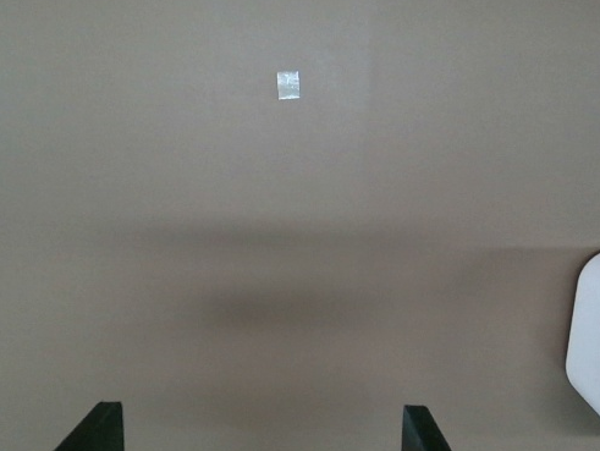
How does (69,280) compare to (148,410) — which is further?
(148,410)

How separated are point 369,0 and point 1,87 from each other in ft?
1.37

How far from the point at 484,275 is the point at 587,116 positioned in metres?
0.22

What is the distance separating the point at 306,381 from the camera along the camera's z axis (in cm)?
60.4

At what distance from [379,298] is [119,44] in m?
0.42

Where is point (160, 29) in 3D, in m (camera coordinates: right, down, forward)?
(-0.151, -0.212, 0.515)

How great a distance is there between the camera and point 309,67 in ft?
1.73

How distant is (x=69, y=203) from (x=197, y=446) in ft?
1.16

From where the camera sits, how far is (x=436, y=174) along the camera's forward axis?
1.819ft

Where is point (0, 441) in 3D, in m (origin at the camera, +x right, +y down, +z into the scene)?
(-0.397, 0.287, 0.611)

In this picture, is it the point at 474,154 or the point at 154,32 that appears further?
the point at 474,154

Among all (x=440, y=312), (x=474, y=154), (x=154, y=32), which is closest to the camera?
(x=154, y=32)

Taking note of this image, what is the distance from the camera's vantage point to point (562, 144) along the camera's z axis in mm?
551

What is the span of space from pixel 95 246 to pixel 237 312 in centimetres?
18.8

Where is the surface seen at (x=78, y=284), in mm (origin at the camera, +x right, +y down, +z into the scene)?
(-270, 72, 570)

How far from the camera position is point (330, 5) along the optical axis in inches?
20.25

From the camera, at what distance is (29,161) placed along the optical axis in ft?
1.77

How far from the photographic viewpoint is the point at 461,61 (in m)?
0.53

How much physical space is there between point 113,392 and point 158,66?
407 mm

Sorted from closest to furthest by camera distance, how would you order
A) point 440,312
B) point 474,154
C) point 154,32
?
point 154,32 < point 474,154 < point 440,312

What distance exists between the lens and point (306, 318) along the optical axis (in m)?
0.59

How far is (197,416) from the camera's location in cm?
61.0

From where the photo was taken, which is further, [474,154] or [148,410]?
[148,410]
